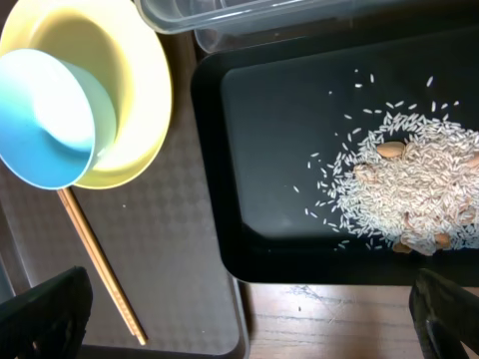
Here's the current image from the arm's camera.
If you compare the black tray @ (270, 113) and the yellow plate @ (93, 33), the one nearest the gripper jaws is the black tray.
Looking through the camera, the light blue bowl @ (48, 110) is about 32.5 cm away.
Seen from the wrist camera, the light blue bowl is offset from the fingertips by 20.2 cm left.
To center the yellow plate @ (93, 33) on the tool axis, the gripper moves 14.0 cm left and 7.0 cm up.
